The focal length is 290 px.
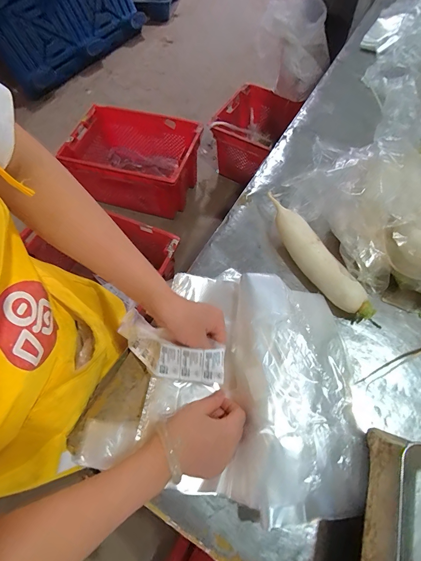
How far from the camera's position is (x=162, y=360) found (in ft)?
1.371

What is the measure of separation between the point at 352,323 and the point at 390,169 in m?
0.267

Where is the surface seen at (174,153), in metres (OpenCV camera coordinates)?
(-0.218, -0.762, 1.733)

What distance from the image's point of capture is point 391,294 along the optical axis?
531 millimetres

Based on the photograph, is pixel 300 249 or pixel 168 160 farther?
pixel 168 160

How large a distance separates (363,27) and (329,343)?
3.824 feet

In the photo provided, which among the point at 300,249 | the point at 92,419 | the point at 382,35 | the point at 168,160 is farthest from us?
the point at 168,160

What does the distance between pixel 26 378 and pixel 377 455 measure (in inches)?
16.35

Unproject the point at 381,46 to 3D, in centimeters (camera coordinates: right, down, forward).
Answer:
(53.2, -72.9, 89.9)

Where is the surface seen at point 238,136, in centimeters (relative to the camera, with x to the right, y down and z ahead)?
(15.1, -76.8, 154.5)

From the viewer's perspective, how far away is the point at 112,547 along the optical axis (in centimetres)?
105.7

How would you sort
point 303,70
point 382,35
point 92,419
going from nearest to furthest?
point 92,419 < point 382,35 < point 303,70

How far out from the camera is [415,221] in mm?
455

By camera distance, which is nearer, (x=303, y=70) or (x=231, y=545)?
(x=231, y=545)

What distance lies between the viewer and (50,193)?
318 mm

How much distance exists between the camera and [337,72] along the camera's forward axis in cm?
89.5

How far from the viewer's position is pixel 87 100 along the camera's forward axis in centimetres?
238.6

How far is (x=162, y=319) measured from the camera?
1.262 ft

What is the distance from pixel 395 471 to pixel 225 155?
168.0 centimetres

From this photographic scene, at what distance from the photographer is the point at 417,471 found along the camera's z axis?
1.036 ft

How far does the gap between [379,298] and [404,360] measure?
0.369ft

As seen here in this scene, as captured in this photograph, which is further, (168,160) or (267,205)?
(168,160)

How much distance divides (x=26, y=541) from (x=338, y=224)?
583 mm
